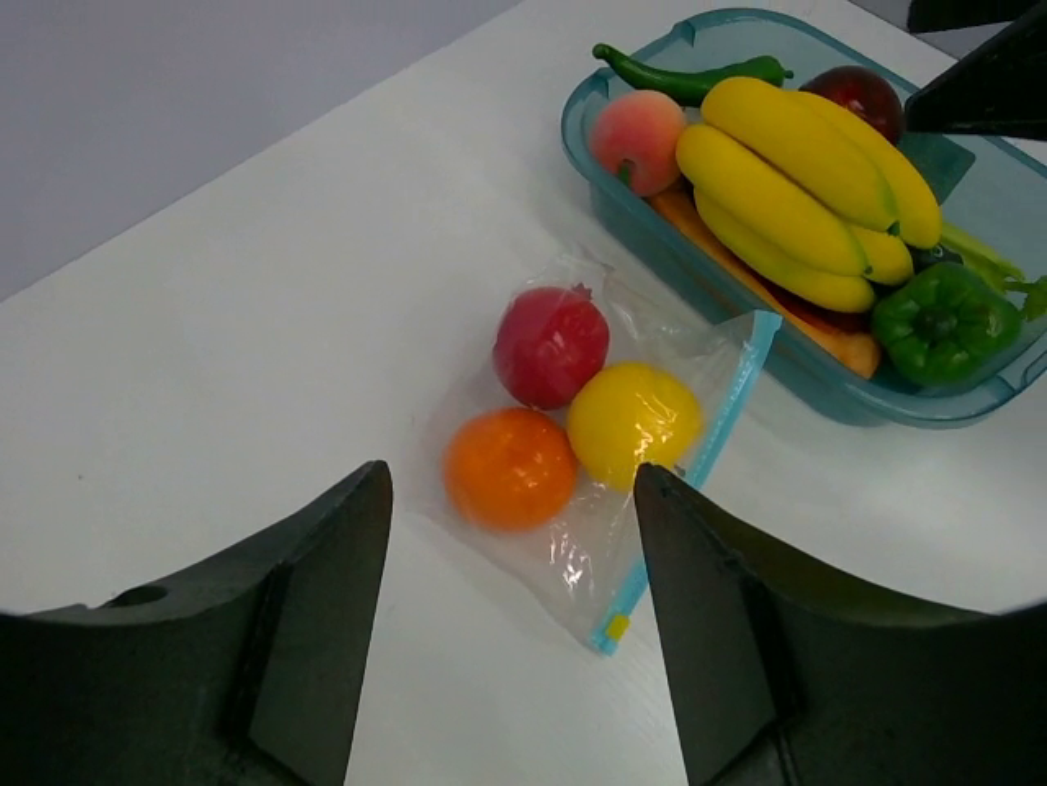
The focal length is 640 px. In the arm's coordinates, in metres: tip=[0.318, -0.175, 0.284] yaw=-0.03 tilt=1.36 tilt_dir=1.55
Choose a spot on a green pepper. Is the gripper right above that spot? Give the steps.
Green pepper: pixel (943, 326)
Going straight down, the gripper lands at: (528, 640)
Gap right in the image ≈ 0.261 m
Gap up in the image ≈ 0.179 m
Image right, in the arm's axes = (cos(yaw), sin(yaw)) = (cos(-0.03), sin(-0.03)) = (1.000, -0.030)
Image up, in the arm's axes = (-sin(yaw), cos(yaw)) = (0.030, 1.000)
Move = gap right * image right + gap up * image up = 0.261 * (1.000, -0.030) + 0.179 * (0.030, 1.000) = (0.266, 0.171) m
New position = tip + move = (0.318, -0.175) + (0.266, 0.171) = (0.584, -0.004) m
Distance to move = sqrt(0.266^2 + 0.171^2) = 0.316 m
Lined up (within 0.02 m)? 0.316 >= 0.02, so no
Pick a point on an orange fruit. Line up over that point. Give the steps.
Orange fruit: pixel (511, 465)
Going straight down, the gripper lands at: (528, 640)
Gap right in the image ≈ -0.011 m
Gap up in the image ≈ 0.091 m
Image right, in the arm's axes = (cos(yaw), sin(yaw)) = (cos(-0.03), sin(-0.03)) = (1.000, -0.030)
Image up, in the arm's axes = (-sin(yaw), cos(yaw)) = (0.030, 1.000)
Move = gap right * image right + gap up * image up = -0.011 * (1.000, -0.030) + 0.091 * (0.030, 1.000) = (-0.008, 0.091) m
New position = tip + move = (0.318, -0.175) + (-0.008, 0.091) = (0.310, -0.084) m
Distance to move = sqrt((-0.008)^2 + 0.091^2) = 0.091 m
Lined up to begin with (within 0.02 m)? 0.091 >= 0.02, so no
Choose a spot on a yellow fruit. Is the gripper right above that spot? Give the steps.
Yellow fruit: pixel (722, 167)
Going straight down, the gripper lands at: (528, 640)
Gap right in the image ≈ 0.121 m
Gap up in the image ≈ 0.269 m
Image right, in the arm's axes = (cos(yaw), sin(yaw)) = (cos(-0.03), sin(-0.03)) = (1.000, -0.030)
Image up, in the arm's axes = (-sin(yaw), cos(yaw)) = (0.030, 1.000)
Move = gap right * image right + gap up * image up = 0.121 * (1.000, -0.030) + 0.269 * (0.030, 1.000) = (0.129, 0.265) m
New position = tip + move = (0.318, -0.175) + (0.129, 0.265) = (0.447, 0.090) m
Distance to move = sqrt(0.129^2 + 0.265^2) = 0.295 m
Lined up (within 0.02 m)? 0.295 >= 0.02, so no
